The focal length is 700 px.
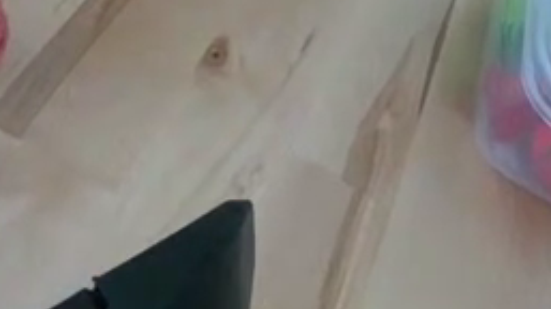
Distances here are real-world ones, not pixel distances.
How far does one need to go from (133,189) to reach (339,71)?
0.10 meters

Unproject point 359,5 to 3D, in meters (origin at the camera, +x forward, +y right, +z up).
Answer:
(0.301, 0.037, 0.066)

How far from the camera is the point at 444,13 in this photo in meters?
0.32

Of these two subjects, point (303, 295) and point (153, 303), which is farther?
point (303, 295)

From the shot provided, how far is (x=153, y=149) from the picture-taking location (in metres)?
0.23

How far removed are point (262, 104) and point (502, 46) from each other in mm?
109

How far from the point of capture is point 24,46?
0.23 m

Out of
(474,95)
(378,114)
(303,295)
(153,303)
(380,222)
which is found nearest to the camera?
(153,303)

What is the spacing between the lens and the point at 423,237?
258 mm

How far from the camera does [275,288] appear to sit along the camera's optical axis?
226mm

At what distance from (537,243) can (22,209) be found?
0.639ft

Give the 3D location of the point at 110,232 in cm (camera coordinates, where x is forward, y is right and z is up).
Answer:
(21.3, -4.8, -2.3)

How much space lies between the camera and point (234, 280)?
94 mm

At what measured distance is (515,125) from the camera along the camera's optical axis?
0.27 metres

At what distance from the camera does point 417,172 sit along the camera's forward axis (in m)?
0.27

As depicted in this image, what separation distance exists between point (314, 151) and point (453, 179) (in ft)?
0.21

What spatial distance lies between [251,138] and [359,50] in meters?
0.07

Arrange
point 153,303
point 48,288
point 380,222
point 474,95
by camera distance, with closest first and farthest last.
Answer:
point 153,303, point 48,288, point 380,222, point 474,95

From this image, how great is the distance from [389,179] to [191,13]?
0.10m

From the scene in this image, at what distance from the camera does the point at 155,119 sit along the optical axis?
236 millimetres

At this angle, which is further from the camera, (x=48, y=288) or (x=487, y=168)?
(x=487, y=168)

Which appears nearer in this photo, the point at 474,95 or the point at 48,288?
the point at 48,288

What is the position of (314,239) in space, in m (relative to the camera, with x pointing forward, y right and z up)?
(0.240, 0.014, -0.029)
